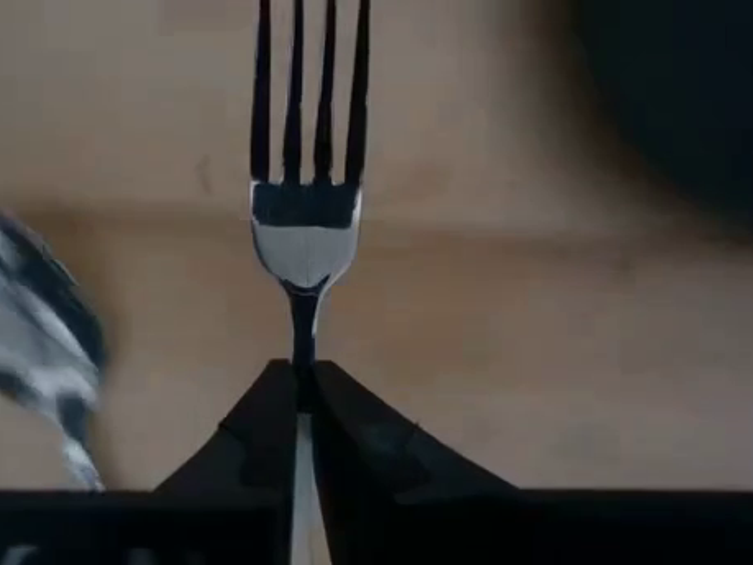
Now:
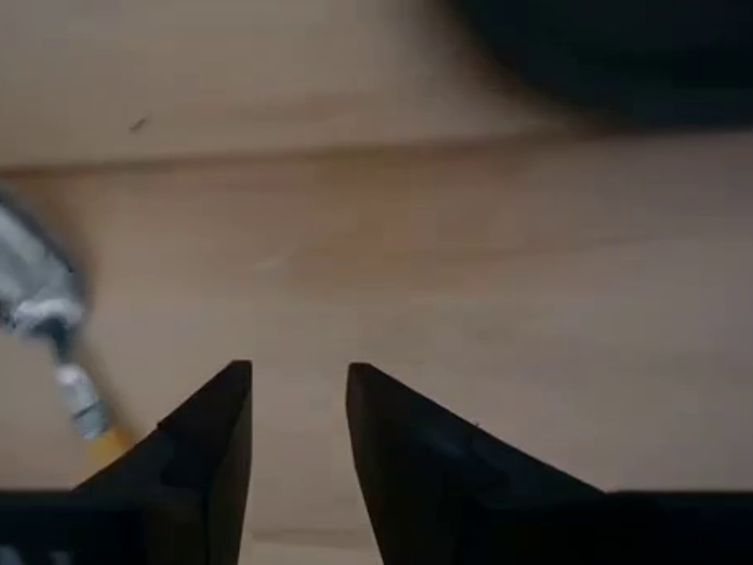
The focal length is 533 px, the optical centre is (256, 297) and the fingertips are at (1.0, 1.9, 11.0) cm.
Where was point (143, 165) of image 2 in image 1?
[201, 218]
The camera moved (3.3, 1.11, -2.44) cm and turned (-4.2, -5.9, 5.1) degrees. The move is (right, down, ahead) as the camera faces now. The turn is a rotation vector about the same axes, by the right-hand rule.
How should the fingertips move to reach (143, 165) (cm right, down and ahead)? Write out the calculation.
Same point in image 1: (201, 218)
Lens distortion: small
Without the rotation = (201, 218) rotated by (4.2, 5.9, -5.1) degrees = (247, 181)
Parallax in x = 247 − 143 = 104 px
Pixels from centre = 247 − 256 = -9 px
Depth = (focal length × move right − pixels from centre × move ahead) ÷ parallax = (533 × 3.3 − (-9) × (-2.44)) ÷ 104 = (1758.9 − 21.96) ÷ 104 = 1736.94 ÷ 104 = 16.7 cm
Right of the camera = (x − centre x) × depth ÷ focal length = (143 − 256) × 16.7 ÷ 533 = -3.5 cm
Down from the camera = (y − centre y) × depth ÷ focal length = (165 − 297) × 16.7 ÷ 533 = -4.1 cm
From the fingertips = (right, down, depth) − fingertips = (-3.5, -4.1, 16.7) − (1.0, 1.9, 11.0) = (-4.5, -6.0, 5.7) cm
Between the fingers? no
